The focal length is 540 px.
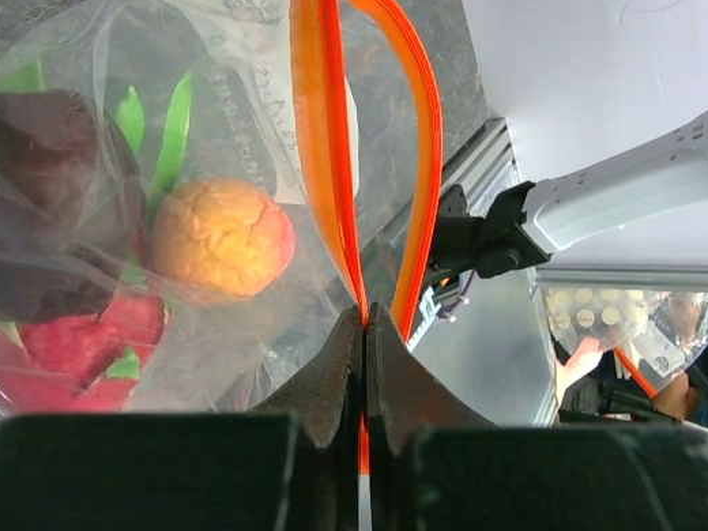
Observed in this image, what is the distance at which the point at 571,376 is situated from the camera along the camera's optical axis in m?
1.123

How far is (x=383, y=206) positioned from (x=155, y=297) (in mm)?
329

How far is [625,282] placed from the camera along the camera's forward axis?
0.850 m

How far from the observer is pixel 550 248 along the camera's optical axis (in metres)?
0.528

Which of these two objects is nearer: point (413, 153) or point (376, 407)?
point (376, 407)

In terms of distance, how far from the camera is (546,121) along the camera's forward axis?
0.805m

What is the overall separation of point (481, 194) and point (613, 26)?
10.92 inches

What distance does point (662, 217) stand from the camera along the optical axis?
778 mm

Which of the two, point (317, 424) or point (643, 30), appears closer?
point (317, 424)

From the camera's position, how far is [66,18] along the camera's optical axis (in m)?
0.317

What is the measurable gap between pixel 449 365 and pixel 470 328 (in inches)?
2.77

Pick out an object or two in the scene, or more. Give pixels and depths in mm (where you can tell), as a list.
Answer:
- orange fruit (221, 237): 275 mm
- pink dragon fruit (64, 357): 270 mm
- zipper (320, 112)
- dark fruit (17, 207): 290 mm

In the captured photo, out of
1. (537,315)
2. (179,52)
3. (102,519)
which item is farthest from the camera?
(537,315)

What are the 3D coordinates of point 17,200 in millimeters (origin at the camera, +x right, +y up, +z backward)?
(-182, 35, -290)

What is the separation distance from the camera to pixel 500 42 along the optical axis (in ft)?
2.508

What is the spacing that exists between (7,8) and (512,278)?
2.450ft

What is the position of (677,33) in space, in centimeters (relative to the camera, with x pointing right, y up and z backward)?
(40.4, 29.0, -64.0)

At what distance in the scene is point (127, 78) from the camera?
13.87 inches
